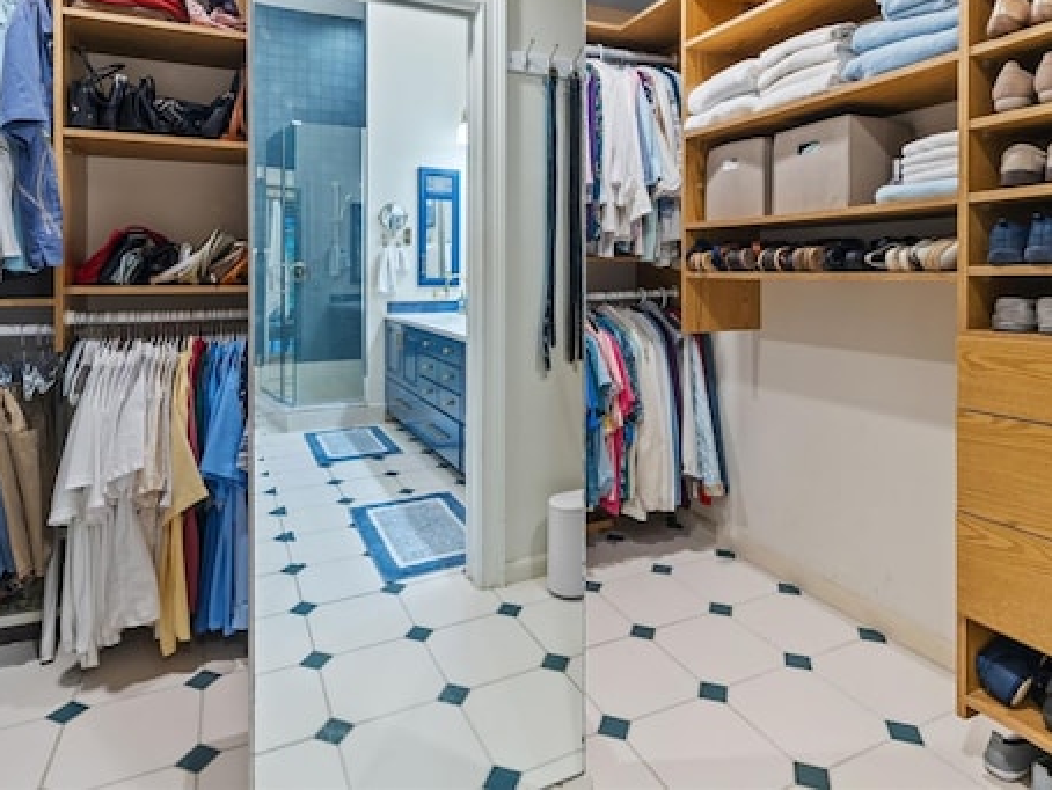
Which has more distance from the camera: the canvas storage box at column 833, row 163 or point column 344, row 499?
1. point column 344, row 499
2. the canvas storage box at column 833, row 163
2.
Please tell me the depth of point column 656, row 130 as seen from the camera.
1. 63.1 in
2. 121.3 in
2.
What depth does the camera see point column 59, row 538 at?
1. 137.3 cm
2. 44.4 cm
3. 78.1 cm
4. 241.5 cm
4.
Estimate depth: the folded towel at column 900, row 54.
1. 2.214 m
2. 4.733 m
1.
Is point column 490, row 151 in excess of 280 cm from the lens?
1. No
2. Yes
1.
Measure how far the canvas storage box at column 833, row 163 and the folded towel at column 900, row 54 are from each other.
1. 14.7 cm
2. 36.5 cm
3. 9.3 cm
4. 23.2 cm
2.
